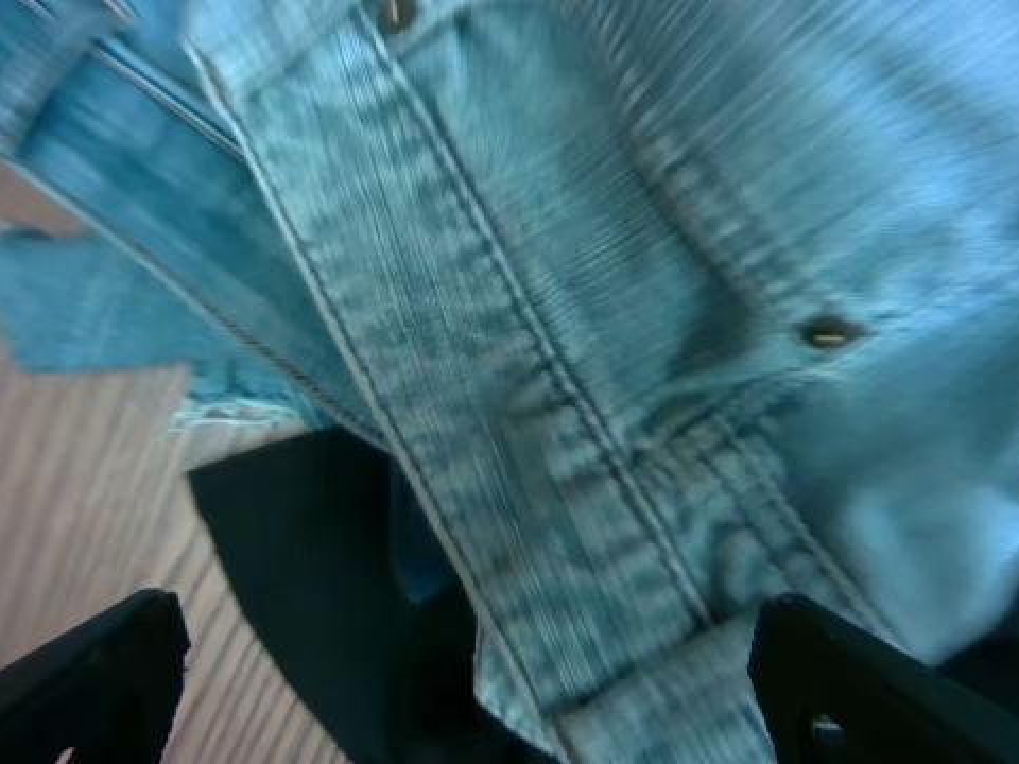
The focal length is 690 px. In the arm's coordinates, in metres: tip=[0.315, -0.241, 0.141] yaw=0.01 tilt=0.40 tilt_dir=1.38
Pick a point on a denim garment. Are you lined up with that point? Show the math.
Denim garment: at (805, 414)
Spot straight below the gripper: (448, 541)
Gap right in the picture ≈ 0.071 m
Gap up in the picture ≈ 0.026 m
Picture right, in the arm's axes = (cos(yaw), sin(yaw)) = (cos(0.01), sin(0.01)) = (1.000, 0.010)
Picture up, in the arm's axes = (-sin(yaw), cos(yaw)) = (-0.010, 1.000)
Move = gap right · picture right + gap up · picture up = 0.071 · (1.000, 0.010) + 0.026 · (-0.010, 1.000) = (0.071, 0.027) m
Goal = tip + move = (0.315, -0.241) + (0.071, 0.027) = (0.386, -0.214) m
Length of the move = √(0.071² + 0.027²) = 0.076 m
Lined up (within 0.02 m)? 0.076 ≥ 0.02, so no
